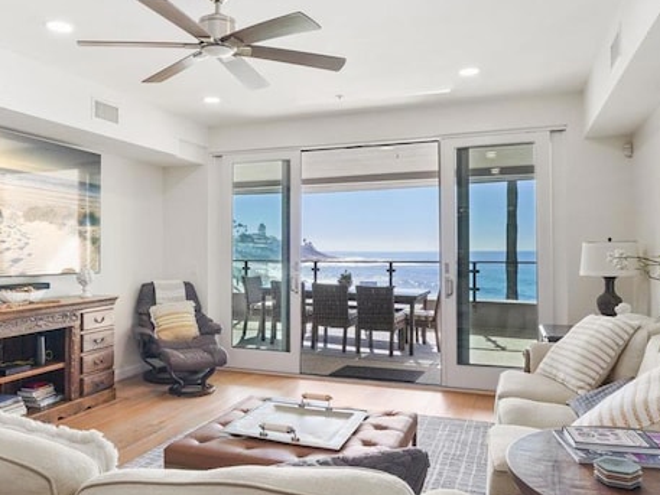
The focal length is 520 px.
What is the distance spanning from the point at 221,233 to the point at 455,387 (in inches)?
113

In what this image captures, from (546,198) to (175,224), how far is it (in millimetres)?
3753

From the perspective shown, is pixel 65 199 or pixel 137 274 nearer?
pixel 65 199

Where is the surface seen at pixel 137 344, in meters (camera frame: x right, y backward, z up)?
(-1.96, -5.16, -0.98)

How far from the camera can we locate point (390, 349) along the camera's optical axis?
6.52 m

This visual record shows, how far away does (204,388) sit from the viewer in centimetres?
462

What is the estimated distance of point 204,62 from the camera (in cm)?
375

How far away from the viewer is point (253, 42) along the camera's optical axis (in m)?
2.52

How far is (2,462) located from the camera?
2.94ft

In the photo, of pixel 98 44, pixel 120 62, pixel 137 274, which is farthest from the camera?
pixel 137 274

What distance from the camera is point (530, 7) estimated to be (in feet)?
9.95

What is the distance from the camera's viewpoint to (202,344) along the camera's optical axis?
477cm

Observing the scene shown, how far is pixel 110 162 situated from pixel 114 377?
81.4 inches

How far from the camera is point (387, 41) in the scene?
11.3ft

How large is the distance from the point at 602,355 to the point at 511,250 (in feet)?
6.28

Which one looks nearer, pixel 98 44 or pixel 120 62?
pixel 98 44

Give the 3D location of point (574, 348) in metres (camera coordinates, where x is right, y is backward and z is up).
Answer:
(1.40, -3.13, -0.59)

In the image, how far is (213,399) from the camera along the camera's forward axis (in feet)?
14.5

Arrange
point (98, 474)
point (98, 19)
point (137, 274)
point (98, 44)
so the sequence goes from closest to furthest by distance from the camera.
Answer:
point (98, 474)
point (98, 44)
point (98, 19)
point (137, 274)

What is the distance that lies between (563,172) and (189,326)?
3651 mm

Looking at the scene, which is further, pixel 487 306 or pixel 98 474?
pixel 487 306

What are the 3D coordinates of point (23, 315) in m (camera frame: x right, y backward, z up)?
(-2.16, -3.52, -0.48)

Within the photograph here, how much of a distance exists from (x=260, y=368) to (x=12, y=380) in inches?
98.3
